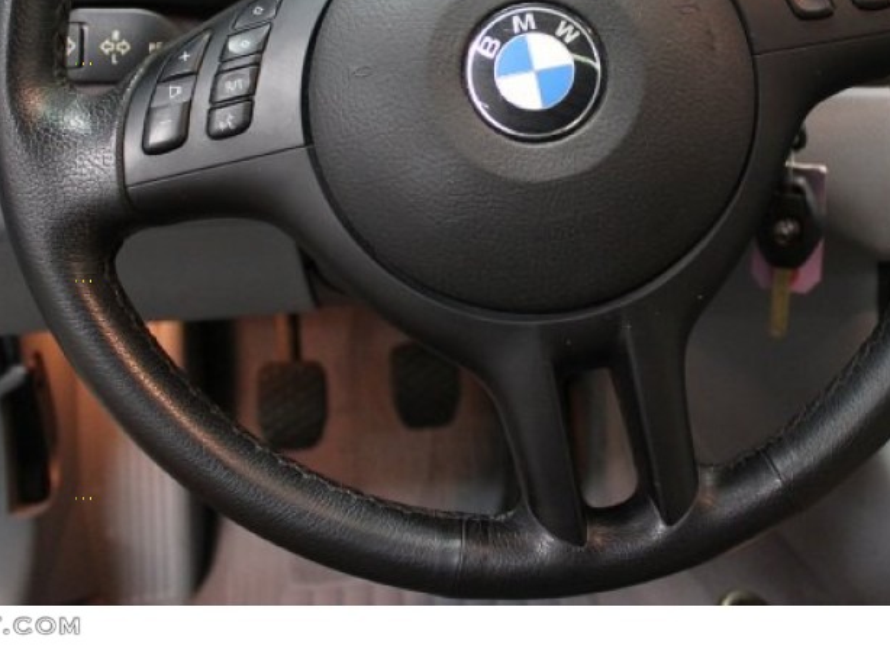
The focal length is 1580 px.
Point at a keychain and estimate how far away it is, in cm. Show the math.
Position in the image: (792, 242)
Endpoints: (773, 336), (808, 165)
Size in the image = sqrt((808 - 773)^2 + (336 - 165)^2) = 175 px
True size ≈ 7.8 cm
Depth = focal length * true size / size in the image = 1580 * 7.8 / 175 = 70.4 cm
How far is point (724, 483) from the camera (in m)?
0.59
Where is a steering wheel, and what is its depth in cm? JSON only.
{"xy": [515, 125], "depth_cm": 57.8}
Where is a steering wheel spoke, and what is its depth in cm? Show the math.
Position in the image: (657, 412)
Endpoints: (644, 315), (673, 523)
Size in the image = sqrt((673 - 644)^2 + (523 - 315)^2) = 210 px
True size ≈ 7.7 cm
Depth = focal length * true size / size in the image = 1580 * 7.7 / 210 = 57.9 cm
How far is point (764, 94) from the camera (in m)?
0.60
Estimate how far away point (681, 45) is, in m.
0.59
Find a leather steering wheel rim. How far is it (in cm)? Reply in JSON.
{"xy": [92, 132], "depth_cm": 59.5}
